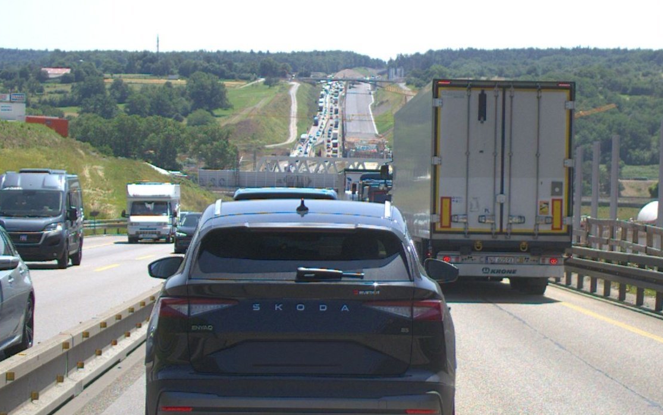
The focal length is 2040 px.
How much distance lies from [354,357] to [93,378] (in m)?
6.62

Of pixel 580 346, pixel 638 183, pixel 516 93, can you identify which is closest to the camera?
pixel 580 346

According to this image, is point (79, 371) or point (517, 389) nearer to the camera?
point (79, 371)

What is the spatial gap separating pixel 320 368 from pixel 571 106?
26321 mm

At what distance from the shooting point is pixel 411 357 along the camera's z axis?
36.1 feet

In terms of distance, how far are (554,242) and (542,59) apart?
329 centimetres

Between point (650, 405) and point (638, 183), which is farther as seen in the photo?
point (638, 183)

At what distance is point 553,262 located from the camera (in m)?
37.0

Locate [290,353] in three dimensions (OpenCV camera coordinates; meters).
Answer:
(-0.22, 0.78, 10.93)

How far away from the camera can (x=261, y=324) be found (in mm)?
10838

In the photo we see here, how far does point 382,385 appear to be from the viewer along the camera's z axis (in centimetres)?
1093

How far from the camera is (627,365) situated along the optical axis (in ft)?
69.8

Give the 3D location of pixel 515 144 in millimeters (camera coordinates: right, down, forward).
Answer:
(3334, -1125, 36834)

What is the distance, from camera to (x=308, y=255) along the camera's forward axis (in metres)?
11.1

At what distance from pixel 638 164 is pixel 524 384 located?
52055 mm

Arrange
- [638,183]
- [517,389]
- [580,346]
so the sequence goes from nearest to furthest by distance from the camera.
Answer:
[517,389] < [580,346] < [638,183]

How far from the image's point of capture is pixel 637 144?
69.9 m

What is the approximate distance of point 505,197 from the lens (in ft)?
121

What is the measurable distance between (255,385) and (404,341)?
0.83m

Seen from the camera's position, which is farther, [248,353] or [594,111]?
[594,111]

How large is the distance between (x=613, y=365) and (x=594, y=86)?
1603cm

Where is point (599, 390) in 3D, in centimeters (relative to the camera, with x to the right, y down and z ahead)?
(239, 163, 1819)

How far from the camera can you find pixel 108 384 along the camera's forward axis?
17.8 m
